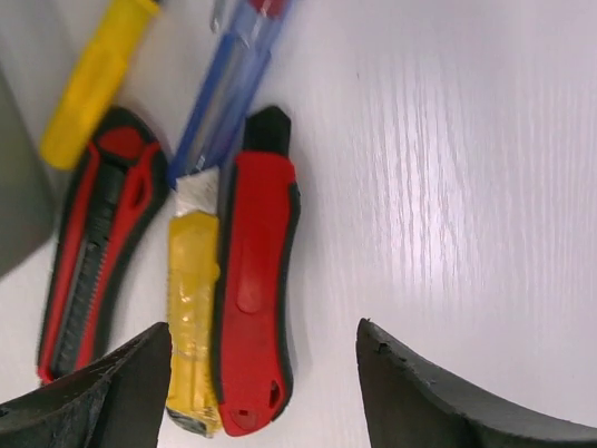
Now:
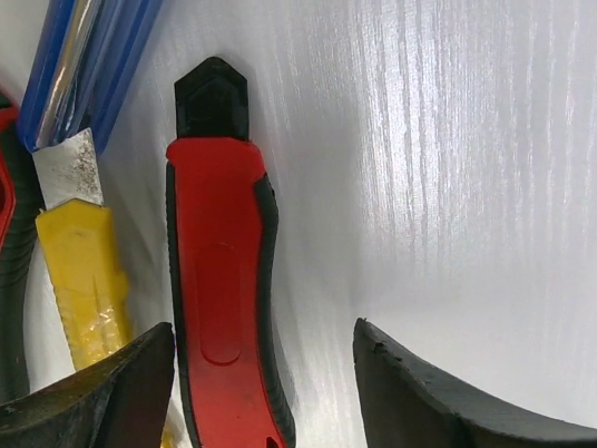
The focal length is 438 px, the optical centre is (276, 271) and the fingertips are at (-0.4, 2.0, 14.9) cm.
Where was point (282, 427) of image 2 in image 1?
[284, 373]
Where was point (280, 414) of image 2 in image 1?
[284, 361]
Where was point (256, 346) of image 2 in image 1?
[274, 303]
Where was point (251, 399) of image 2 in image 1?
[265, 345]
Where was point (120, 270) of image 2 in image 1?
[215, 260]
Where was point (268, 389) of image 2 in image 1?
[278, 339]
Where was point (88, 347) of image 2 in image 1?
[184, 314]
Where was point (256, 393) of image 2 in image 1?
[269, 341]
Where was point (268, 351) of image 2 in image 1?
[282, 308]
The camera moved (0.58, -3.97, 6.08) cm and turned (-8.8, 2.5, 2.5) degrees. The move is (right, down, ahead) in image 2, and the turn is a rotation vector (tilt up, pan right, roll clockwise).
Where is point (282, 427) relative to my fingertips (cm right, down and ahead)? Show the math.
In image 1: (284, 373)
Lens distortion: small
With the camera's turn undone = (284, 373) rotated by (8.8, -2.5, -2.5) degrees = (268, 304)
Shift in y = 304 − 427 = -123 px
Pixels from centre = 304 − 271 = 33 px
Depth = (focal length × move down − pixels from centre × move ahead) / shift = (438 × (-3.97) − 33 × 6.08) / (-123) = (-1738.86 − 200.64) / (-123) = -1939.5 / (-123) = 15.8 cm
Right of the camera = (x − centre x) × depth / focal length = (282 − 276) × 15.8 / 438 = 0.2 cm
Down from the camera = (y − centre y) × depth / focal length = (427 − 271) × 15.8 / 438 = 5.6 cm
From the fingertips = (right, down, depth) − fingertips = (0.2, 5.6, 15.8) − (-0.4, 2.0, 14.9) = (0.6, 3.6, 0.9) cm
Between the fingers? no
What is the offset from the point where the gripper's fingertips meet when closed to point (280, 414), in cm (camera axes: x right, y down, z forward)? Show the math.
In image 1: (284, 361)
Lens distortion: small
With the camera's turn undone = (284, 361) rotated by (8.8, -2.5, -2.5) degrees = (267, 293)
Shift in y = 293 − 414 = -121 px
Pixels from centre = 293 − 271 = 22 px
Depth = (focal length × move down − pixels from centre × move ahead) / shift = (438 × (-3.97) − 22 × 6.08) / (-121) = (-1738.86 − 133.76) / (-121) = -1872.62 / (-121) = 15.5 cm
Right of the camera = (x − centre x) × depth / focal length = (280 − 276) × 15.5 / 438 = 0.1 cm
Down from the camera = (y − centre y) × depth / focal length = (414 − 271) × 15.5 / 438 = 5.1 cm
From the fingertips = (right, down, depth) − fingertips = (0.1, 5.1, 15.5) − (-0.4, 2.0, 14.9) = (0.5, 3.1, 0.6) cm
Between the fingers? no
